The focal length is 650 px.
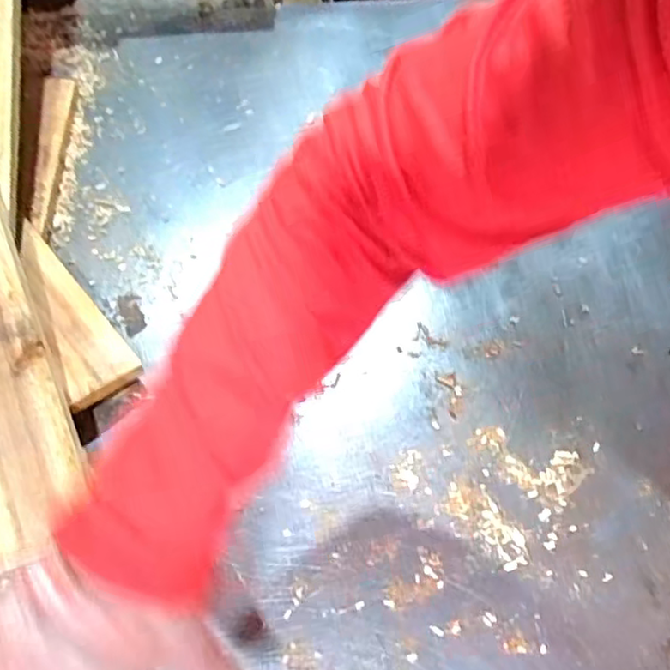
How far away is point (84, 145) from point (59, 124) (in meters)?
0.028

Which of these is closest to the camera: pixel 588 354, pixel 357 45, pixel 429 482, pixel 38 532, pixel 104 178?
pixel 38 532

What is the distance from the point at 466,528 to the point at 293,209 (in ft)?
0.890

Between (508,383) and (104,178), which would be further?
(104,178)

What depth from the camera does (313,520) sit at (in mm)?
453

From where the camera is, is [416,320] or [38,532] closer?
[38,532]

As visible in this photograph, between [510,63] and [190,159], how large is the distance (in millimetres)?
464

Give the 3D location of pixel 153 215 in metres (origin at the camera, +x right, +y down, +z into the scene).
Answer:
(-0.163, -0.103, 0.608)

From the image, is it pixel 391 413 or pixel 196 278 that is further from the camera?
pixel 196 278

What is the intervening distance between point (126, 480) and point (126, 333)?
0.278 m

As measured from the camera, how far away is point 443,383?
0.511 metres

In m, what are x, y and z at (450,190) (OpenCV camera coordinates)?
(0.046, -0.055, 0.264)

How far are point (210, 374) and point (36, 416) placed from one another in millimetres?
223

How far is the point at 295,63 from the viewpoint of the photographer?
72.6 cm

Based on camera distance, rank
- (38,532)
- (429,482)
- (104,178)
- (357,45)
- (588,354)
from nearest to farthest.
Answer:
(38,532)
(429,482)
(588,354)
(104,178)
(357,45)

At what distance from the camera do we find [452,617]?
41.5 centimetres

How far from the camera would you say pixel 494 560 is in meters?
0.436

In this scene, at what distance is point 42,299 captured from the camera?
522mm

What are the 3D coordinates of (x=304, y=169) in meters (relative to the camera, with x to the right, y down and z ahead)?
(-0.013, -0.070, 0.296)

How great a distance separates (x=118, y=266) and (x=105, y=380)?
0.130 m

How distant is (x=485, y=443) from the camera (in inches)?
19.06

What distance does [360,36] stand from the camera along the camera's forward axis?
2.433ft

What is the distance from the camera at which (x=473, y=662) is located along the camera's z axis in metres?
0.401
